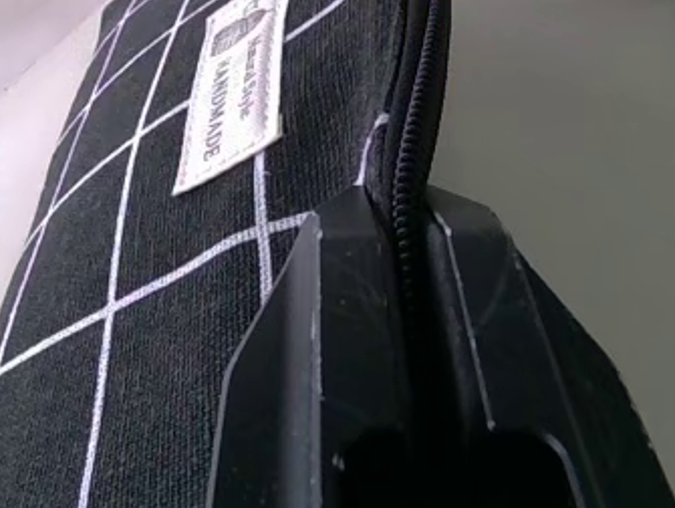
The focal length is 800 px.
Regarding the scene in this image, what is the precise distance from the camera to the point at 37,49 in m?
0.271

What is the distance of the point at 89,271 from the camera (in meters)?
0.143

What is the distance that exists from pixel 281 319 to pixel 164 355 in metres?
0.051

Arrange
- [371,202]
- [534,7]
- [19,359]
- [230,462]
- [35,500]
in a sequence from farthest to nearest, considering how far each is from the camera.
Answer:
[534,7], [19,359], [35,500], [371,202], [230,462]

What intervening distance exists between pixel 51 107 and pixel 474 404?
0.692ft

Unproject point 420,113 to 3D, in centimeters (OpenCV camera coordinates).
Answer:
(1.1, -1.9, 10.5)

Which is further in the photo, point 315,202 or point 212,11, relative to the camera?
point 212,11

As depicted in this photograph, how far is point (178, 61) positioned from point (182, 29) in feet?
0.053

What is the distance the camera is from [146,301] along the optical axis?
12.5 cm

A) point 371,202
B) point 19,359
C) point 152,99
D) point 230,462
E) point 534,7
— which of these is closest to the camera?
point 230,462

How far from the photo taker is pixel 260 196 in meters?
0.120

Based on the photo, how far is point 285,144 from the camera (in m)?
0.124

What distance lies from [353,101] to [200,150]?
0.035 m

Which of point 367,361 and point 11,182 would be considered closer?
point 367,361

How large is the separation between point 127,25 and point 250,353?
16.7 cm

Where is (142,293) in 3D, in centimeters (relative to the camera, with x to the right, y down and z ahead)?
(-3.1, 0.6, 12.7)

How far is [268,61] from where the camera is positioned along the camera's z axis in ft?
0.470

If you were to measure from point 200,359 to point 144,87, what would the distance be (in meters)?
0.085

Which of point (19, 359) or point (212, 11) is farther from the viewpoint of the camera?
point (212, 11)

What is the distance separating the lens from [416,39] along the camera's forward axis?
0.119 meters

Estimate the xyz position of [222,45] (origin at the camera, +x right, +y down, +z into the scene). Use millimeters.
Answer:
(-24, -43, 160)

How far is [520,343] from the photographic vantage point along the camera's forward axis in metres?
0.066

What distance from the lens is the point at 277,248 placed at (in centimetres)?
11.2
